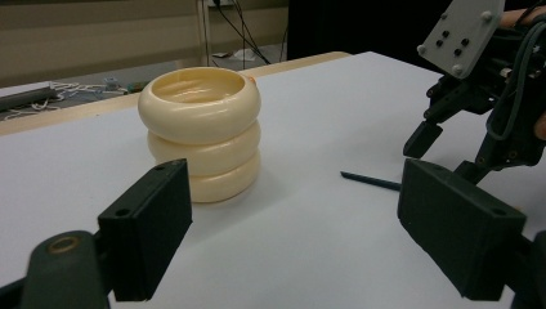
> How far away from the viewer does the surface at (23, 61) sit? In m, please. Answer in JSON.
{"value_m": 1.241}
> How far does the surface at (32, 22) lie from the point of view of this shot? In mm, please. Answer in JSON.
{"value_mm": 1191}
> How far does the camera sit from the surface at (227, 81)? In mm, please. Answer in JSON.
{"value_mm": 270}
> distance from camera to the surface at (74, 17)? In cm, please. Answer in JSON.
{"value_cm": 125.3}
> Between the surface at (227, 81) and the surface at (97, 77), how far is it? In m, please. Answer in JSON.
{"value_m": 2.241}
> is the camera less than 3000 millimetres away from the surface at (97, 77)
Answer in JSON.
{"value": true}
